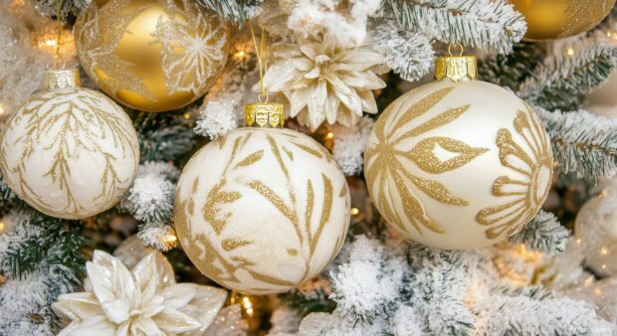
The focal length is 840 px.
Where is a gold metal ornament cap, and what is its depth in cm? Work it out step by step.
Pixel: (456, 68)
Edges: (435, 68), (476, 68)
Size in the image = 476 − 435 = 41 px
Real size ≈ 1.8 cm
Distance from the camera = focal length × real size / size in the image = 840 × 1.8 / 41 = 36.9 cm
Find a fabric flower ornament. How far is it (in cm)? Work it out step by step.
Pixel: (324, 81)
Edges: (268, 71), (383, 86)
Size in the image = √((383 − 268)² + (86 − 71)²) = 116 px
Real size ≈ 5.3 cm
Distance from the camera = focal length × real size / size in the image = 840 × 5.3 / 116 = 38.4 cm
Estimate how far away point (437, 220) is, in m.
0.360
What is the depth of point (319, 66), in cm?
38.2
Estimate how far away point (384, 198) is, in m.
0.371
